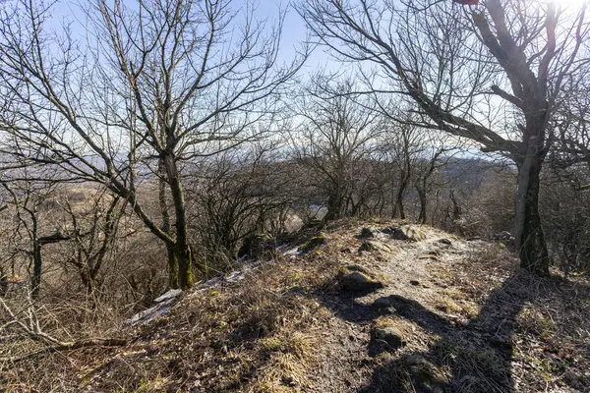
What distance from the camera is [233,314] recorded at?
10.5 feet

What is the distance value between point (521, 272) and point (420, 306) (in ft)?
7.88

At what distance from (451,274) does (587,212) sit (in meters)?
7.84

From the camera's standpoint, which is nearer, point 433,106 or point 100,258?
point 433,106

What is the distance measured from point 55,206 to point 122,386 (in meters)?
6.85

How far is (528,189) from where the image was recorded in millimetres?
4461

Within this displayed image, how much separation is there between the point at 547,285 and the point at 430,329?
270 cm

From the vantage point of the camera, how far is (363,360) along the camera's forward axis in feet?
8.21

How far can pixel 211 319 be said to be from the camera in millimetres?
3197

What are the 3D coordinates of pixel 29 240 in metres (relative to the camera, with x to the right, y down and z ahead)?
(-5.85, 0.97, 6.33)

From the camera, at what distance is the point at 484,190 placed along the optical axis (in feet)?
67.5

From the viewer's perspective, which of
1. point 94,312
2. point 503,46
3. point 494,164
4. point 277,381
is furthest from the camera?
point 494,164

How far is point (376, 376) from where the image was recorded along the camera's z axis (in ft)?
7.64

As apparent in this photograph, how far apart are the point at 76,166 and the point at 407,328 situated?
5389 millimetres

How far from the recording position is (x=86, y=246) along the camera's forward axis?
671 centimetres

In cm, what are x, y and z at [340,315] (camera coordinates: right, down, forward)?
(50, 131, 316)

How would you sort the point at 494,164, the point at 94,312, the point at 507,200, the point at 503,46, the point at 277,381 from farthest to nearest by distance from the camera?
1. the point at 507,200
2. the point at 494,164
3. the point at 503,46
4. the point at 94,312
5. the point at 277,381

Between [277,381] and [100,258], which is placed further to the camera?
[100,258]

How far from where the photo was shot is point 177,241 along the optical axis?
19.9 feet

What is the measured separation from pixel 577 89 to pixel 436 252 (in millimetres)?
3269

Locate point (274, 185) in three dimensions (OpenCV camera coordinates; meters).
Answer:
(-0.67, -0.37, 9.49)

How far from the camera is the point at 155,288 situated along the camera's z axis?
34.1 feet

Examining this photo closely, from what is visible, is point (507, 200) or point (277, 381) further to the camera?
point (507, 200)
